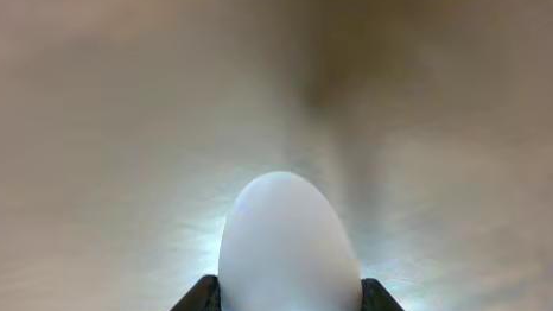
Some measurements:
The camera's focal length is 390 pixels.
Question: Are the camera and the spot at 519,94 more than 30 cm apart? True or false?
Answer: false

Question: Between the spot at 400,57 and the spot at 99,194, what's the distance?
Answer: 13.1 cm

Question: Depth difference? the spot at 99,194 vs. the spot at 300,48.
Answer: 2.6 cm

Question: Give the depth of the spot at 440,280 relative to the camera.
Answer: 14.7 cm

Question: The spot at 400,57 is how far from the camera?
Answer: 13.2 cm

Question: Estimate how far the spot at 519,94 lies from the spot at 214,120 in the physical scene.
Answer: 10.8 cm

Question: Is the spot at 353,139 nearer than 20 cm to the camera or not? True or false?
Answer: true

Question: Tell me the distance from the camera to the spot at 214,120.
Answer: 14.8 cm

